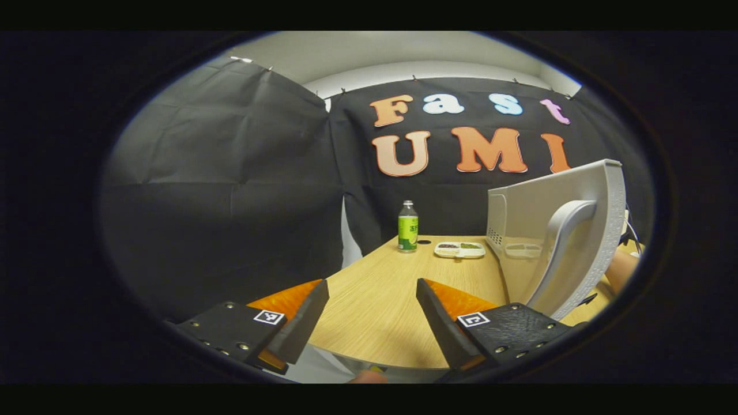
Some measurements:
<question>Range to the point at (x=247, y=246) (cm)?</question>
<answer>61.0</answer>
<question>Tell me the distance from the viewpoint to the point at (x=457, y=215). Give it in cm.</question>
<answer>86.0</answer>
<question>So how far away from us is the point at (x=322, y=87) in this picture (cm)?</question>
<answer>128.8</answer>
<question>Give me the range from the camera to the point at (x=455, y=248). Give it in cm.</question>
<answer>59.7</answer>
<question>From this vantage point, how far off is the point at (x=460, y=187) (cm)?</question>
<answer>83.8</answer>
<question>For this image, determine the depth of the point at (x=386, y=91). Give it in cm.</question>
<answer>101.3</answer>
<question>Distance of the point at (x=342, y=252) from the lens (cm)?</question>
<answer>130.7</answer>
